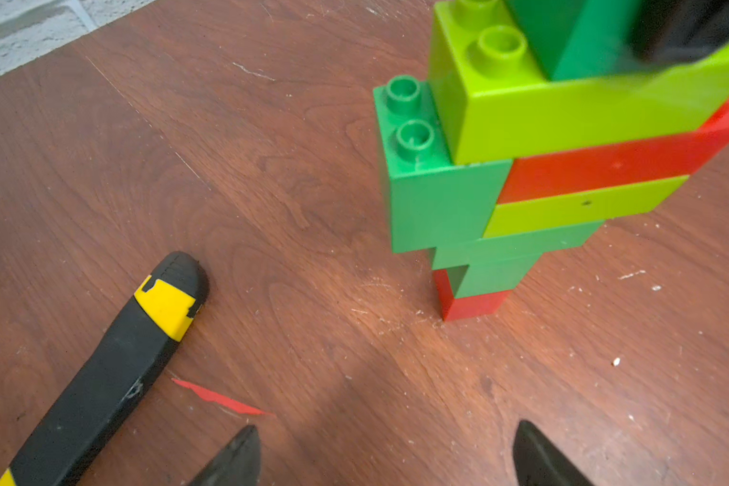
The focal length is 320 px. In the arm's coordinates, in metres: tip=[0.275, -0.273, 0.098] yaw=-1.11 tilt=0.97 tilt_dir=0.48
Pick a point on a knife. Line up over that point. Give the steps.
Knife: pixel (101, 391)
Spot straight below the gripper: (397, 435)
Offset right in the picture ~ -0.157 m
Offset up in the picture ~ 0.020 m
Picture right, in the arm's axes = (cos(yaw), sin(yaw)) = (cos(-1.11), sin(-1.11)) = (0.445, -0.896)
Picture up, in the arm's axes = (-sin(yaw), cos(yaw)) = (0.896, 0.445)
Move = offset right * picture right + offset up * picture up = -0.157 * (0.445, -0.896) + 0.020 * (0.896, 0.445) = (-0.052, 0.150) m
New position = tip + move = (0.275, -0.273) + (-0.052, 0.150) = (0.223, -0.123) m
Distance to move = sqrt((-0.052)**2 + 0.150**2) = 0.159 m
Lined up before moving (within 0.02 m)? 0.159 >= 0.02, so no
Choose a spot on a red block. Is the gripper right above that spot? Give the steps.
Red block: pixel (533, 178)
Spot straight below the gripper: (397, 435)
Offset right in the picture ~ 0.036 m
Offset up in the picture ~ 0.050 m
Picture right, in the arm's axes = (cos(yaw), sin(yaw)) = (cos(-1.11), sin(-1.11)) = (0.445, -0.896)
Picture up, in the arm's axes = (-sin(yaw), cos(yaw)) = (0.896, 0.445)
Move = offset right * picture right + offset up * picture up = 0.036 * (0.445, -0.896) + 0.050 * (0.896, 0.445) = (0.061, -0.010) m
New position = tip + move = (0.275, -0.273) + (0.061, -0.010) = (0.336, -0.283) m
Distance to move = sqrt(0.061**2 + (-0.010)**2) = 0.062 m
Lined up (within 0.02 m)? 0.062 >= 0.02, so no
